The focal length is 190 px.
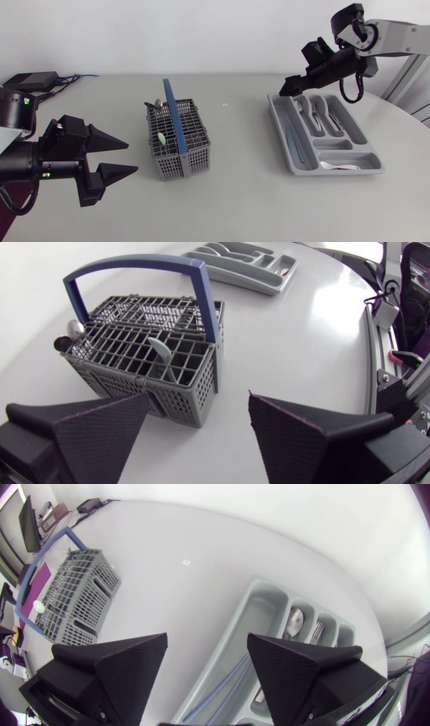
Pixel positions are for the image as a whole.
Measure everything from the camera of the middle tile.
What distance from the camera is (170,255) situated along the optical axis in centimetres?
15.0

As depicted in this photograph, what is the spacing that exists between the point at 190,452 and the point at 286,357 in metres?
0.237

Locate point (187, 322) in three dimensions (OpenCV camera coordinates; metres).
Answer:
(-0.035, -0.051, 0.238)

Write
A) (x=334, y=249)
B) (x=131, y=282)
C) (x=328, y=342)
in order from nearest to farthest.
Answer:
(x=328, y=342) < (x=131, y=282) < (x=334, y=249)

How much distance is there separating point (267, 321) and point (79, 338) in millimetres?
371

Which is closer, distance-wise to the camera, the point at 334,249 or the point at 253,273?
the point at 253,273

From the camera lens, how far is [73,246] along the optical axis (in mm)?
432

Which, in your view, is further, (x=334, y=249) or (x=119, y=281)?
(x=334, y=249)

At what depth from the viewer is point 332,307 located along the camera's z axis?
0.440 meters

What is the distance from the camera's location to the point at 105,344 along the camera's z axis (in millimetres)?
218

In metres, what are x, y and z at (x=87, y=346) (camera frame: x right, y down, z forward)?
(-0.172, -0.019, 0.215)

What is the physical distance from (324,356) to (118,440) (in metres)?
0.377

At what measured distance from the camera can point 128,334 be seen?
8.72 inches

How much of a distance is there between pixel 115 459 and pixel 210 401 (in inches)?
8.52

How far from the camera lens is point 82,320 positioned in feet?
0.799

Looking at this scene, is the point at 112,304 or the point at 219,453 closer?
the point at 219,453

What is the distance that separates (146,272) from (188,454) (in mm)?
639

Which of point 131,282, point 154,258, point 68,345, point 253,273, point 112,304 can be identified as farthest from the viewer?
point 131,282

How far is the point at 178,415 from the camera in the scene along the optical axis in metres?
0.240

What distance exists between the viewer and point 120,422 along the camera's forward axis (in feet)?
0.242

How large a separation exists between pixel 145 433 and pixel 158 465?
5.5cm

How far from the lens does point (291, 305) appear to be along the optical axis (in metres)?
0.447

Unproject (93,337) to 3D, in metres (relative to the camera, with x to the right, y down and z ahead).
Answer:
(-0.168, -0.033, 0.226)
